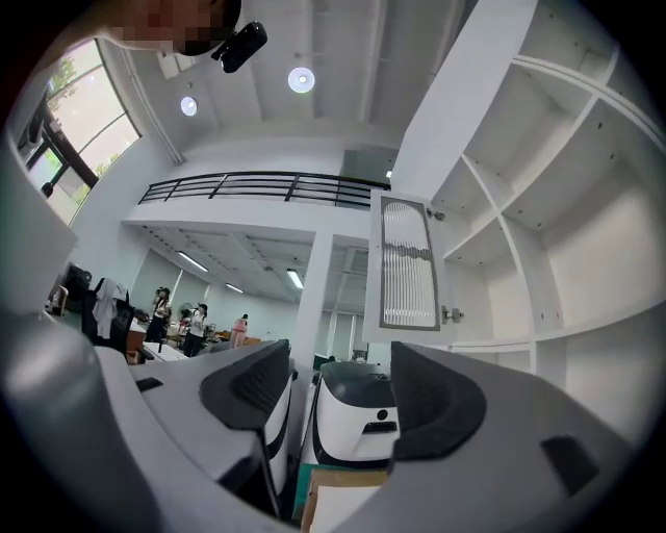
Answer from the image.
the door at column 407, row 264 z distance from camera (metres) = 0.54
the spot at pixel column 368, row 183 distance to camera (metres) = 2.54
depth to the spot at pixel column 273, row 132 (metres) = 3.10
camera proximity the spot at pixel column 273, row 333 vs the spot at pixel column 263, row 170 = spot at pixel column 263, row 170
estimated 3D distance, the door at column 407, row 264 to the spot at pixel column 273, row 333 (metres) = 7.03
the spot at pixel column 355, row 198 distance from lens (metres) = 2.51
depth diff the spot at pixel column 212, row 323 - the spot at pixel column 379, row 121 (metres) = 2.69
